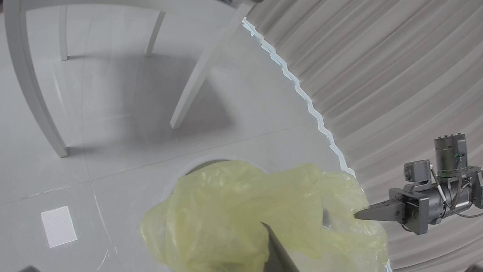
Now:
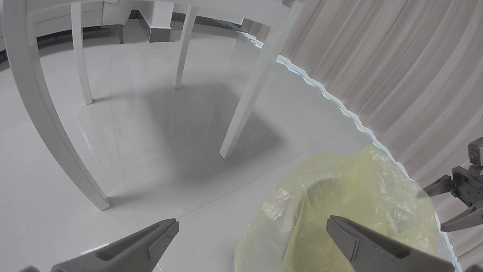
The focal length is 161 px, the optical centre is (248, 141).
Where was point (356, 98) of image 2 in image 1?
[325, 99]
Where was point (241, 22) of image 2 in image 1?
hidden
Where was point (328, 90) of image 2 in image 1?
[301, 86]
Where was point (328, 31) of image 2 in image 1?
[317, 30]
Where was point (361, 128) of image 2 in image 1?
[321, 129]
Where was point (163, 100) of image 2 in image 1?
[132, 66]
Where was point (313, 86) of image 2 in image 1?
[289, 79]
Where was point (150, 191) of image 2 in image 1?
[102, 147]
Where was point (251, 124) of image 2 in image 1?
[208, 102]
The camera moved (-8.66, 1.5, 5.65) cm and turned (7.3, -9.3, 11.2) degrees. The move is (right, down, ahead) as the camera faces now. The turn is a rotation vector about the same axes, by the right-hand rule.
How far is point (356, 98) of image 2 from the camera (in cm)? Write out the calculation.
Match in image 1: (325, 99)
Lens distortion: too large to triangulate
Depth ≈ 114.8 cm
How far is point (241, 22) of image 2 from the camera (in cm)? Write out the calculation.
Match in image 1: hidden, so can't triangulate
Depth ≈ 178.8 cm
